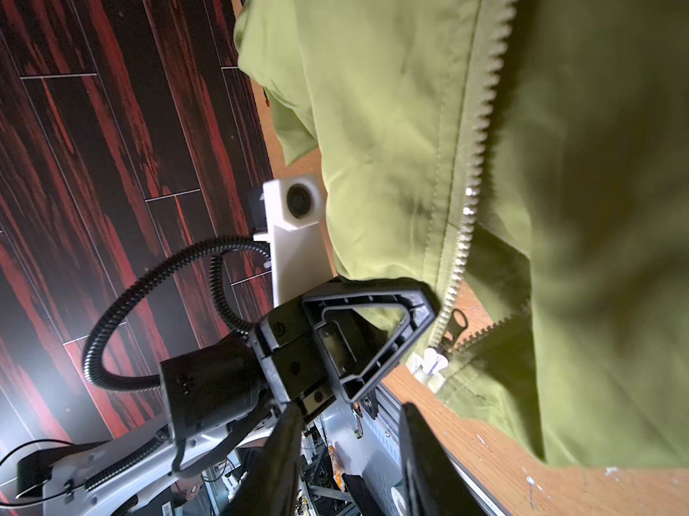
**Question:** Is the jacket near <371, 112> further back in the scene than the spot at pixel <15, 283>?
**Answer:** nope

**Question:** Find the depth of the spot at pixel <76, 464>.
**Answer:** ~340 millimetres

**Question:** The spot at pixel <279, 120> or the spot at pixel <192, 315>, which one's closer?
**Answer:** the spot at pixel <279, 120>

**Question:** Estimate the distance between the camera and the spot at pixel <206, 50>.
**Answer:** ~621 millimetres

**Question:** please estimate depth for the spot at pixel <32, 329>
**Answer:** ~570 millimetres

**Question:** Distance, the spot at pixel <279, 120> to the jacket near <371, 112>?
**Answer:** ~182 millimetres

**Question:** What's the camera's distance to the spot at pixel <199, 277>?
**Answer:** ~695 millimetres

